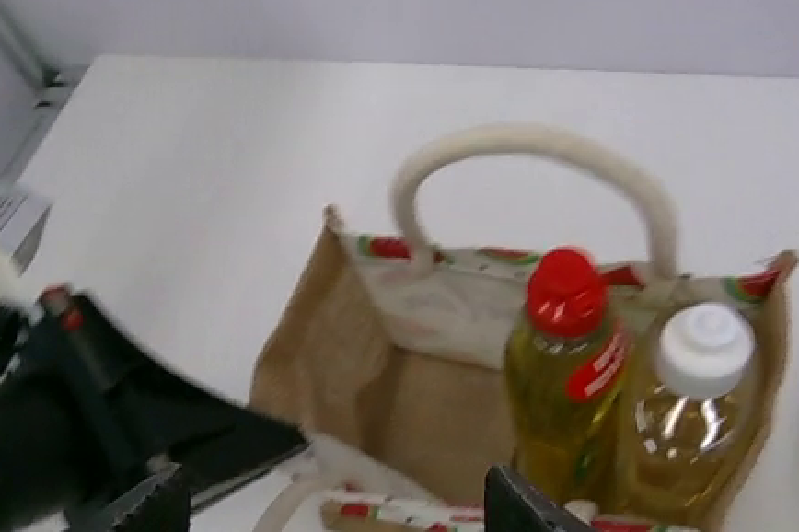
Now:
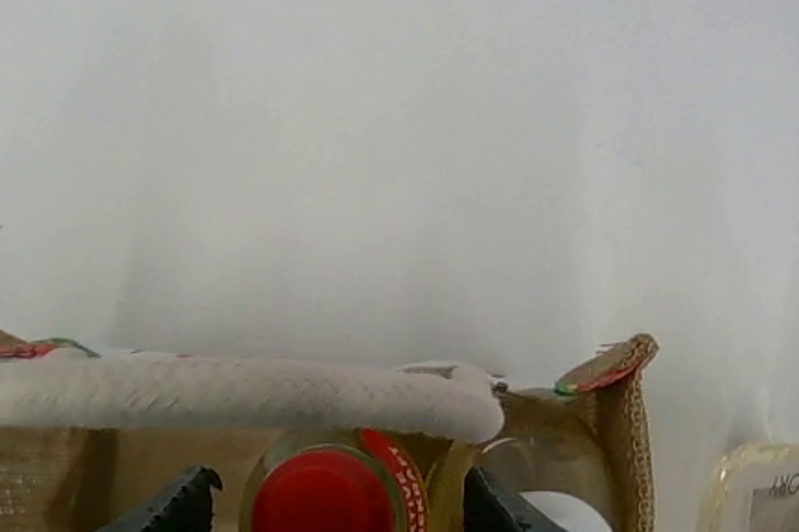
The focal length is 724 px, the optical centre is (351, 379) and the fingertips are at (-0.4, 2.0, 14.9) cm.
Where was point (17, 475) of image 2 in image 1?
[346, 359]
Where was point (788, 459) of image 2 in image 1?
out of view
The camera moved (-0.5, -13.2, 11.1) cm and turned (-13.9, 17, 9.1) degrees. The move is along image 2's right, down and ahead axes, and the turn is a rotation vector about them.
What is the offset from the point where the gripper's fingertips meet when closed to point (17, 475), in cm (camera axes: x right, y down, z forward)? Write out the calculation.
Match in image 1: (346, 359)
Lens distortion: small
With the camera's turn undone = (346, 359) rotated by (13.9, -17, -9.1) degrees = (101, 192)
Parallax in y = 192 - 475 = -283 px
Pixels from centre = 192 - 379 = -187 px
Depth = (focal length * move down - pixels from centre * move ahead) / parallax = (724 * (-13.2) - (-187) * 11.1) / (-283) = (-9556.8 - (-2075.7)) / (-283) = -7481.1 / (-283) = 26.4 cm
Right of the camera = (x - centre x) * depth / focal length = (17 - 351) * 26.4 / 724 = -12.2 cm
Down from the camera = (y - centre y) * depth / focal length = (475 - 379) * 26.4 / 724 = 3.5 cm
Offset = (right, down, depth) - fingertips = (-12.2, 3.5, 26.4) - (-0.4, 2.0, 14.9) = (-11.8, 1.5, 11.5) cm
Between the fingers? no
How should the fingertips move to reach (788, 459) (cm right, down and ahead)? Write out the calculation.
Match in image 1: out of view, so can't triangulate
Estimated depth ≈ 27.6 cm
Right of the camera ≈ 16.9 cm
Down from the camera ≈ 3.1 cm
Offset = (right, down, depth) - fingertips = (16.9, 3.1, 27.6) - (-0.4, 2.0, 14.9) = (17.3, 1.1, 12.7) cm
Between the fingers? no
